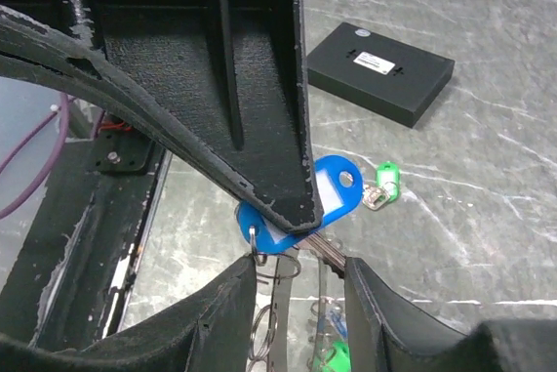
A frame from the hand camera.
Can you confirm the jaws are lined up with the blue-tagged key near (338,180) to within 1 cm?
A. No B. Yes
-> A. No
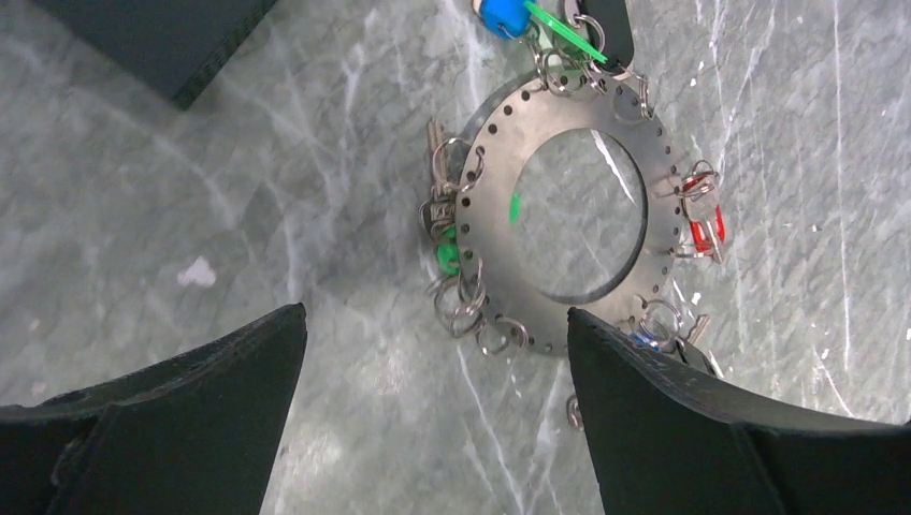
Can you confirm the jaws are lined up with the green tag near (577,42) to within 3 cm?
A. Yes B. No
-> B. No
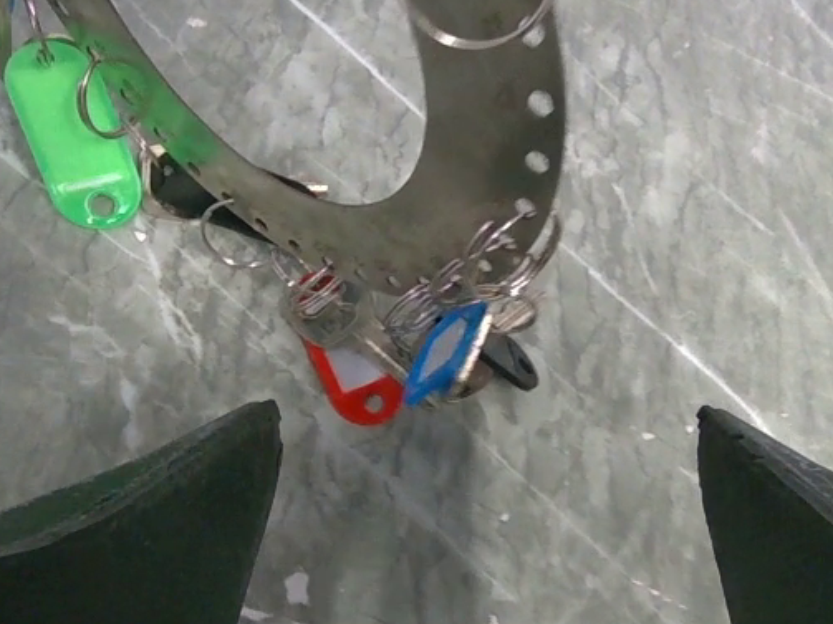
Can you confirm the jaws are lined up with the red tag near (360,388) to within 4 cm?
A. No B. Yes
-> A. No
